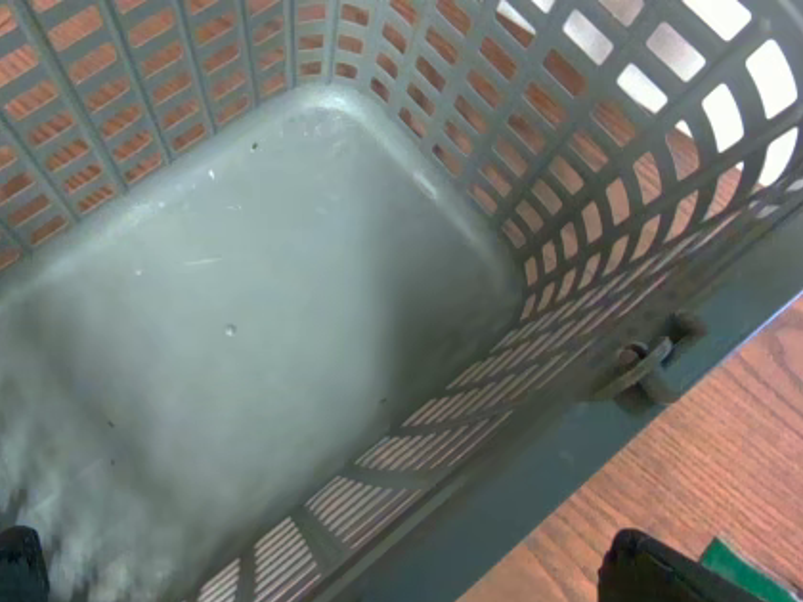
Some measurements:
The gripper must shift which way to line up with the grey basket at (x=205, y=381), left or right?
left
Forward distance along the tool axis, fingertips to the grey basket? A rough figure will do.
27 cm
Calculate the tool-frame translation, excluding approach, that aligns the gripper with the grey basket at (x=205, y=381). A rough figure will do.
left: 7 cm, down: 12 cm
